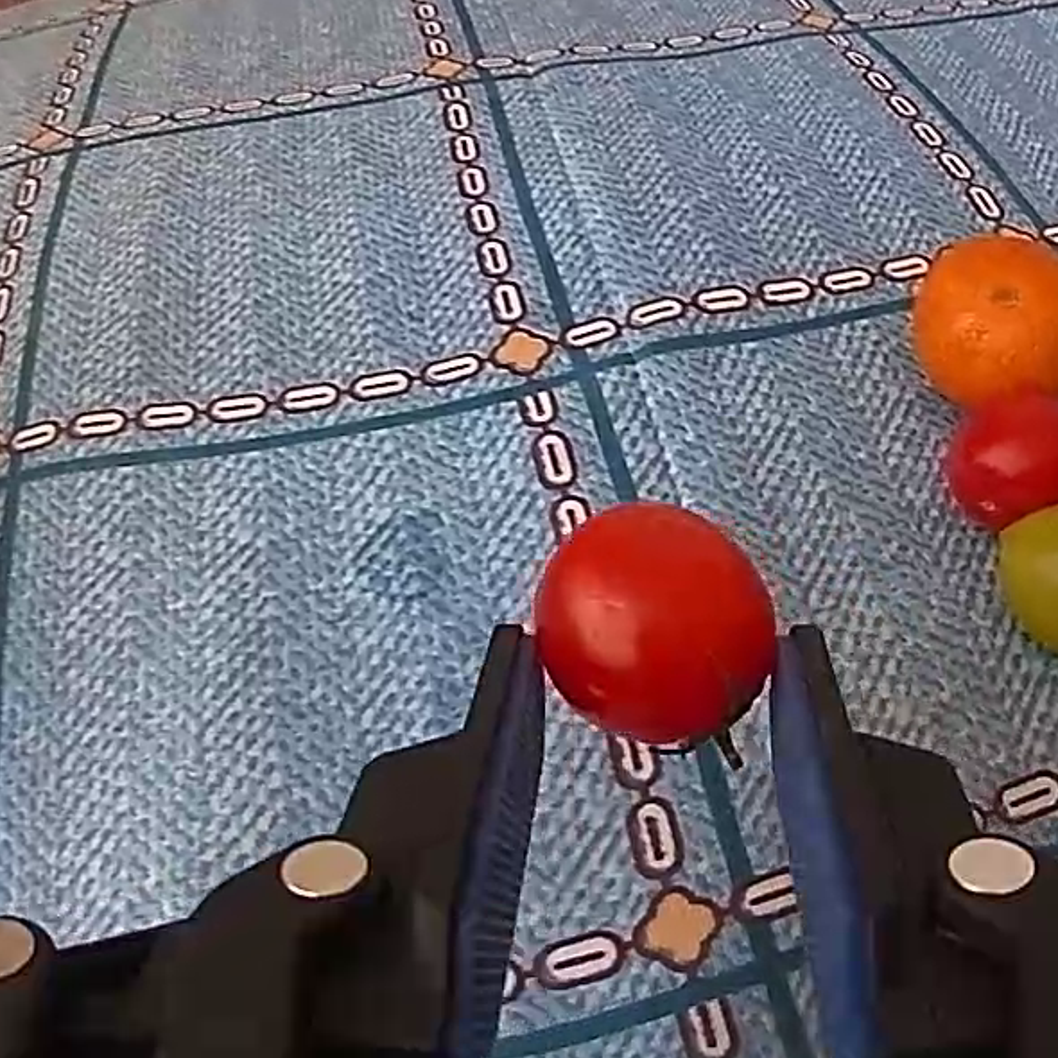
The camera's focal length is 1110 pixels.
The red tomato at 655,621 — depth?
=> About 11.1 cm from the camera.
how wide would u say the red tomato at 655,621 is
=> roughly 2.7 cm
